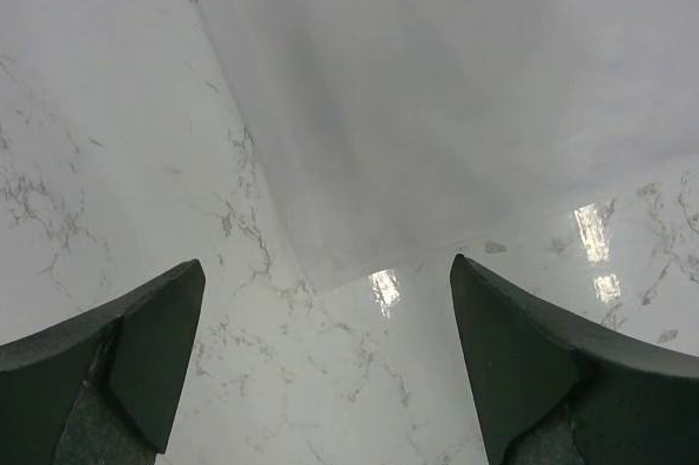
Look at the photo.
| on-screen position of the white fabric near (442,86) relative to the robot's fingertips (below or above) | above |
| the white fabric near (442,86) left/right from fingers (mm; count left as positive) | -55 |
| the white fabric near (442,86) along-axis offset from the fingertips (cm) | 10 |
